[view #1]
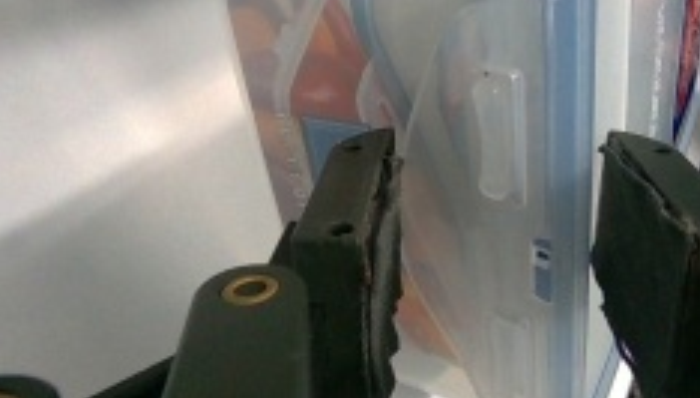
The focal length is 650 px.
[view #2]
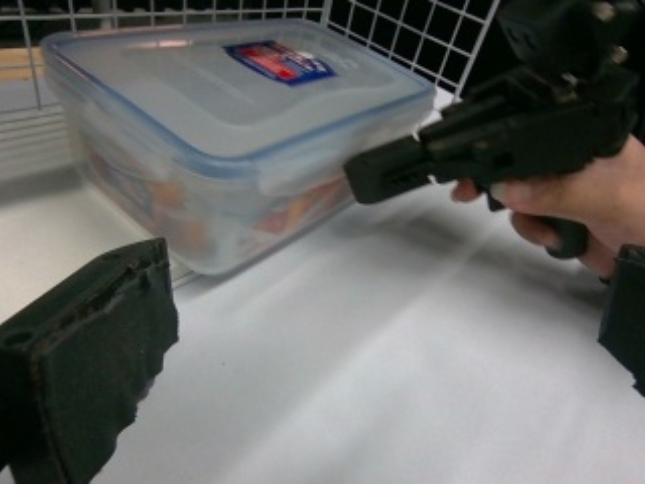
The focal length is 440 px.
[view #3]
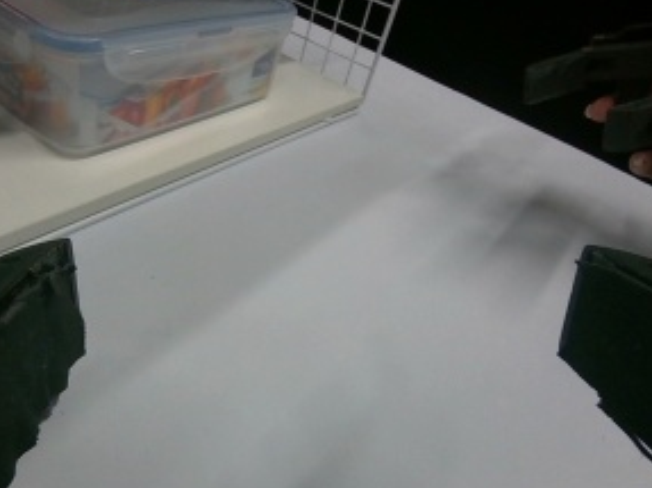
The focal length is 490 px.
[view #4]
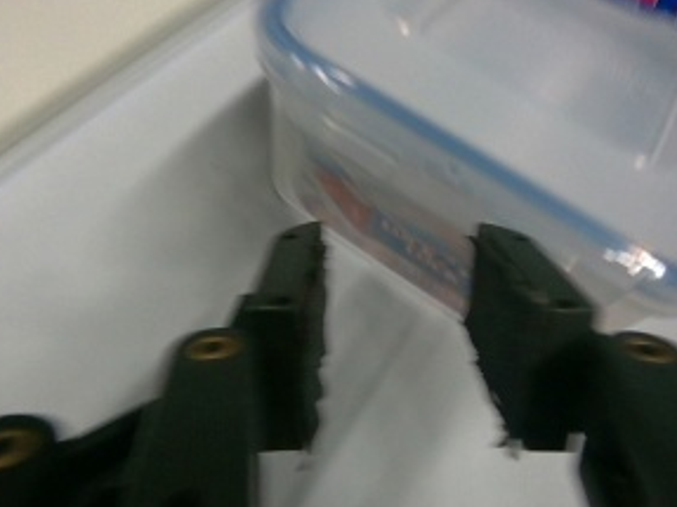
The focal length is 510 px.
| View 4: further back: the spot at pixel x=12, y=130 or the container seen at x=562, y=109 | The container seen at x=562, y=109. |
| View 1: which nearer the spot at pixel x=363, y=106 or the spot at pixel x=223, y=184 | The spot at pixel x=363, y=106. |
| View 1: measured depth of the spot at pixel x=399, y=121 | 12.1 cm. |
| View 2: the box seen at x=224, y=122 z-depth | 19.6 cm. |
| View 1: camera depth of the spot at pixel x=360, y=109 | 12.8 cm. |
